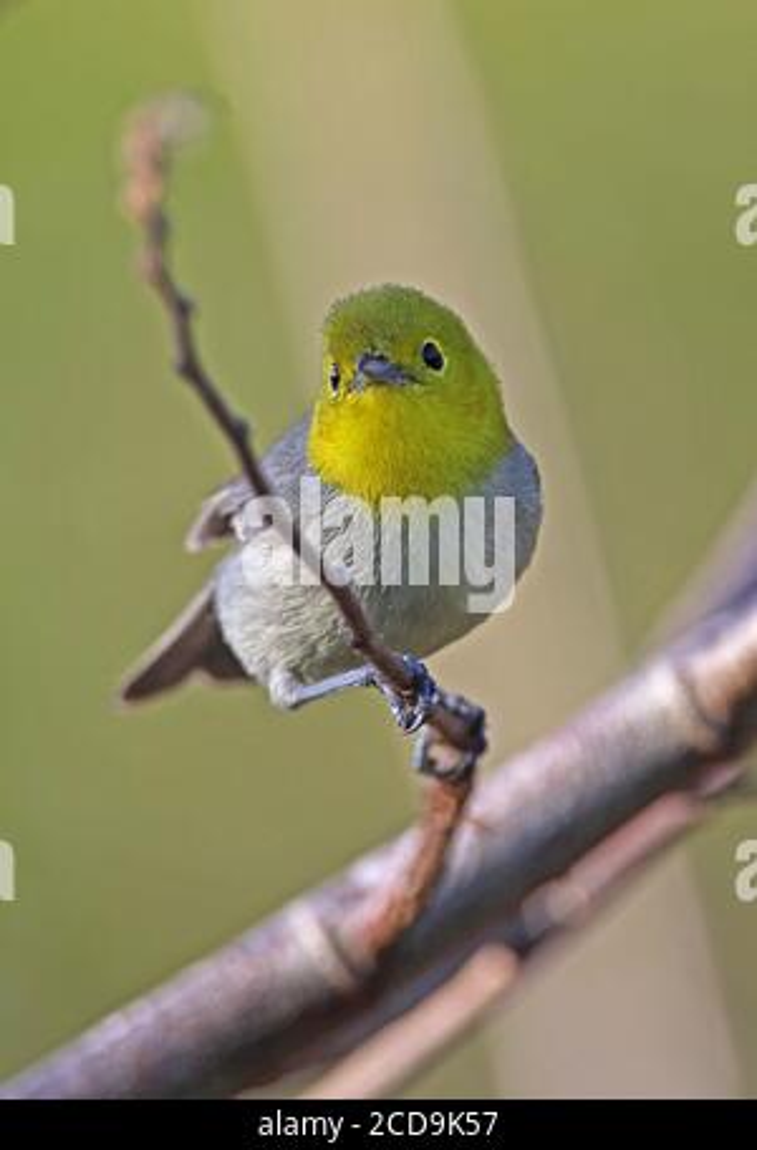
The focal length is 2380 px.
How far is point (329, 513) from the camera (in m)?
0.351
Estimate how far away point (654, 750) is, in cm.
41.1
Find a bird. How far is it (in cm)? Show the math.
Pixel: (359, 480)
Endpoints: (137, 702), (475, 344)
Size in pixels = √((475 - 137)² + (702 - 344)²) = 492 px
Physical size ≈ 7.4 cm
Distance = focal length · physical size / size in pixels = 2380 · 7.4 / 492 = 35.8 cm
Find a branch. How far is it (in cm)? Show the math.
Pixel: (389, 664)
Endpoints: (132, 127), (442, 868)
Size in pixels = √((442 - 132)² + (868 - 127)²) = 803 px
Physical size ≈ 10.9 cm
Distance = focal length · physical size / size in pixels = 2380 · 10.9 / 803 = 32.3 cm
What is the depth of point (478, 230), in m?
0.447
